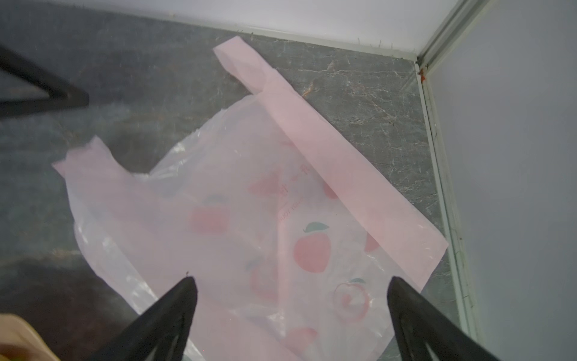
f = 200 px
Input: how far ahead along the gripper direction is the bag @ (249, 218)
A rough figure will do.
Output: 7 in
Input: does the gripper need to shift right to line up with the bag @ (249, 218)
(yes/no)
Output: No
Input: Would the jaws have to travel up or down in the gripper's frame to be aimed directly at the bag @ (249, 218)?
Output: Down
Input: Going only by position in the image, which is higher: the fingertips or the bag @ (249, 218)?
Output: The bag @ (249, 218)
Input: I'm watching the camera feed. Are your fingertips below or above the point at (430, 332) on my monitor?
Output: Above
